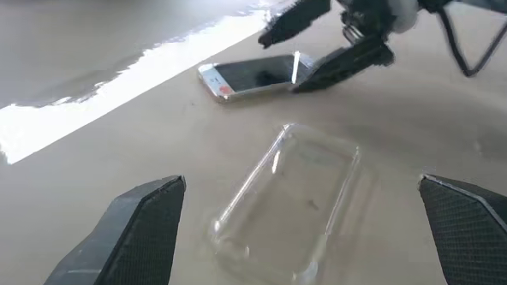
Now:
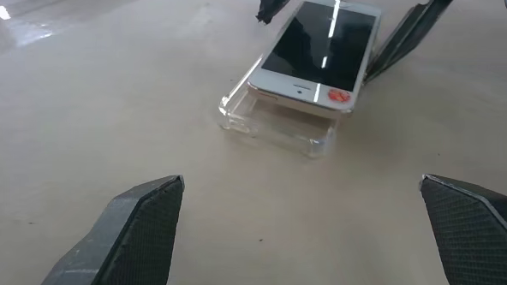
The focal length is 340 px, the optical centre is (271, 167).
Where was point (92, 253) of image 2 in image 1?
on the gripper
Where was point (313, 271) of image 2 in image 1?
out of view
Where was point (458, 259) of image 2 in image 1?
on the gripper
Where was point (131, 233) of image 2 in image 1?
on the gripper
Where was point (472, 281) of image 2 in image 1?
on the gripper
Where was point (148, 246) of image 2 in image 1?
on the gripper
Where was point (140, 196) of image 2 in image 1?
on the gripper
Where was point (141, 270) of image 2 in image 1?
on the gripper
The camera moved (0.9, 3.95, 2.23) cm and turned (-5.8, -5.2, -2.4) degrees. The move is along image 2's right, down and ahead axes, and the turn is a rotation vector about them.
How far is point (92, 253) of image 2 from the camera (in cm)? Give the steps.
Same point in image 1: it moves with the camera, so can't triangulate
Depth ≈ 6.1 cm
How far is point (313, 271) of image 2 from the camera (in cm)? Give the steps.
Same point in image 1: out of view, so can't triangulate
Depth ≈ 11.6 cm
